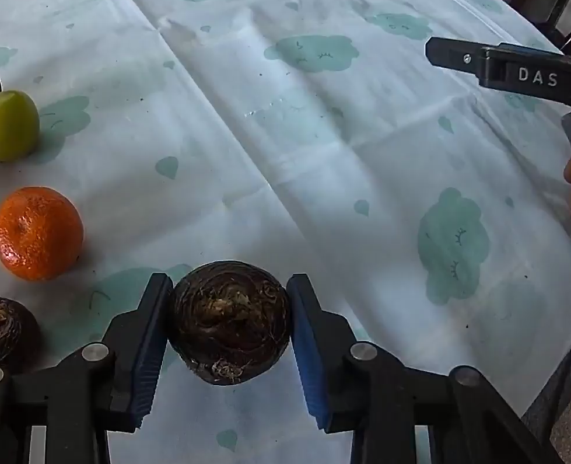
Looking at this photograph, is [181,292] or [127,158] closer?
[181,292]

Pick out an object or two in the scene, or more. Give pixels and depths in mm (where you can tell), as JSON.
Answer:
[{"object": "dark water chestnut", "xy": [230, 331]}, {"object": "green tomato", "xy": [8, 125], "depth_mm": 128}]

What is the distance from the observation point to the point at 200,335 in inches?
3.87

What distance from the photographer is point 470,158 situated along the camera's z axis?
0.647 feet

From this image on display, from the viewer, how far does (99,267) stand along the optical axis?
0.438ft

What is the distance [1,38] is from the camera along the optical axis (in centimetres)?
19.2

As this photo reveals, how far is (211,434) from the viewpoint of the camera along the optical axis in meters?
0.113

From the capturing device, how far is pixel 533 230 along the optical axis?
7.14 inches

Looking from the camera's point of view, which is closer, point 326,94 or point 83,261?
point 83,261

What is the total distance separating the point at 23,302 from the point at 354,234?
0.148 meters

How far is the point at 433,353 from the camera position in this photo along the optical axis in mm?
140

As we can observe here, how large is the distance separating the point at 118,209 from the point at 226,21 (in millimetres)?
165

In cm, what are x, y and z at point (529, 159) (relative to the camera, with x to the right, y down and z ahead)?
(17.8, -4.5, 21.1)

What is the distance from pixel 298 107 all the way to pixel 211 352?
142mm

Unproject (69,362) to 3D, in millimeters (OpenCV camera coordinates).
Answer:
(-48, 32, 68)

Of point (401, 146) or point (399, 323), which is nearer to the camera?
point (399, 323)

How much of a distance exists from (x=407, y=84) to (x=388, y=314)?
0.156 meters

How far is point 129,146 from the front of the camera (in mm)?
162
